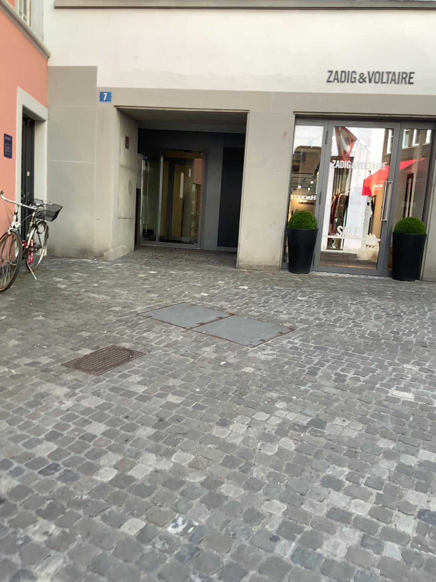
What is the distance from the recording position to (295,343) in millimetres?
4062

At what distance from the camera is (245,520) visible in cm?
191

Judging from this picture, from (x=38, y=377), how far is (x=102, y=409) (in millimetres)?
663

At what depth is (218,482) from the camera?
2150 millimetres

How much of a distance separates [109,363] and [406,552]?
228cm

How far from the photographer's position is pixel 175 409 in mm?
2814

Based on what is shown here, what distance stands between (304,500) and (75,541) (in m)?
0.93

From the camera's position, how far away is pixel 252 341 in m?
4.08

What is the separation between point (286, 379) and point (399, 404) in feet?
2.41

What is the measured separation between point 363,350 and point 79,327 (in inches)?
96.2

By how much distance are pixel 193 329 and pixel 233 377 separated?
111cm

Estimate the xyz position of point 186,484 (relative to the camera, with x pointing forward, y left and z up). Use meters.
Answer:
(2.12, 0.14, -0.85)

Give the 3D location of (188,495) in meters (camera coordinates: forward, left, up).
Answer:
(2.05, 0.13, -0.87)

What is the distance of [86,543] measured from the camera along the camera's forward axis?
1.77 m

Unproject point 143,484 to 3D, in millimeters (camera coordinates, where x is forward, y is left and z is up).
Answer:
(2115, 332, -851)

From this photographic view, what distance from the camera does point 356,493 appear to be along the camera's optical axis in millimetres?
2105

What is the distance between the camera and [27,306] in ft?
15.9

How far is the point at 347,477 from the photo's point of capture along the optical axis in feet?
7.27
